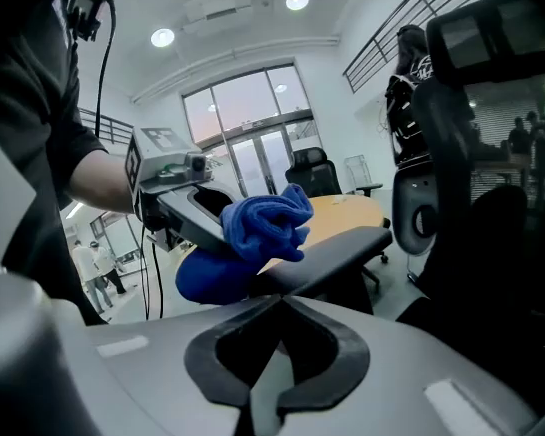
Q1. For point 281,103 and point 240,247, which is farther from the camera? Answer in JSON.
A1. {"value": "point 281,103"}

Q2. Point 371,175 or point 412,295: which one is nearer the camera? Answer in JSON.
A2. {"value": "point 412,295"}

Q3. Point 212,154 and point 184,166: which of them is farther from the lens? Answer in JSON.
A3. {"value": "point 212,154"}

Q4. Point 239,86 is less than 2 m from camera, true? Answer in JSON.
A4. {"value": false}

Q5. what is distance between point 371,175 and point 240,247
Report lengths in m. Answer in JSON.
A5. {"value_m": 5.02}

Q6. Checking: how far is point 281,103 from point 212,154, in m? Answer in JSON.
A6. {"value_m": 2.57}

